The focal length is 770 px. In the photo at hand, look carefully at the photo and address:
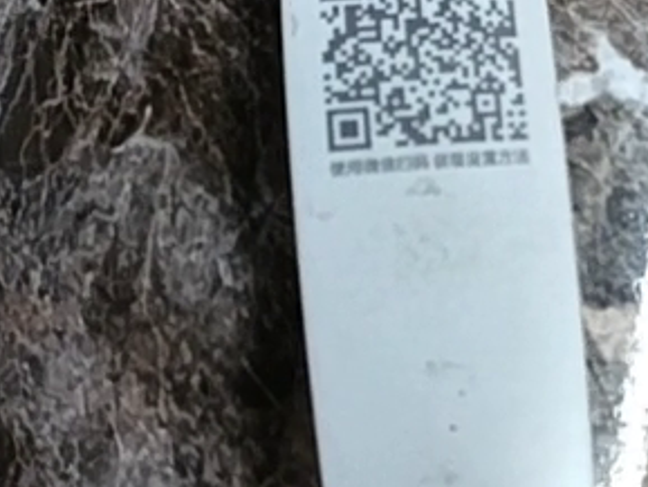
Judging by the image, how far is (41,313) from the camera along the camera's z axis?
0.116 meters

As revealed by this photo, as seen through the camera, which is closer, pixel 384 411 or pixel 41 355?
pixel 384 411

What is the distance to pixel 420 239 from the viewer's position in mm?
93

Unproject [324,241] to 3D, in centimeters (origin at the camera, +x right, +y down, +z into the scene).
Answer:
(0.0, 0.0, 9.4)

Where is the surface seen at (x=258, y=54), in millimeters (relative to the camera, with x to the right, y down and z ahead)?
(-10, -29, 117)

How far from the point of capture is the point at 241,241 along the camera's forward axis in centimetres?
11.6

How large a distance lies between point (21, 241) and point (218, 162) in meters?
0.034

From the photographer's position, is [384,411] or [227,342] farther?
[227,342]

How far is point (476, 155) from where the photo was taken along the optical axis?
0.094 metres

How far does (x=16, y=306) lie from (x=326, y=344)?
5.4 cm

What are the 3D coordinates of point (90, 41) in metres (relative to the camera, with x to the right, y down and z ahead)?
(-0.038, -0.032, 0.118)

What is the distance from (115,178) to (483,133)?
0.188ft

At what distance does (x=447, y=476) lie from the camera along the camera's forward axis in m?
0.092

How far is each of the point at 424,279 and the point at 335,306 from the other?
0.037 ft

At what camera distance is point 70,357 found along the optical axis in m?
0.116

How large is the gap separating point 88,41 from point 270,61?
30mm

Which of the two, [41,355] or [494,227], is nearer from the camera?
[494,227]

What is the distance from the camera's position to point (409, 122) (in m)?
0.094

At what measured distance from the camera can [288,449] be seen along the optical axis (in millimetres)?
114

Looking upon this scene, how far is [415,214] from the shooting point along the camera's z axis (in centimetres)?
9.4
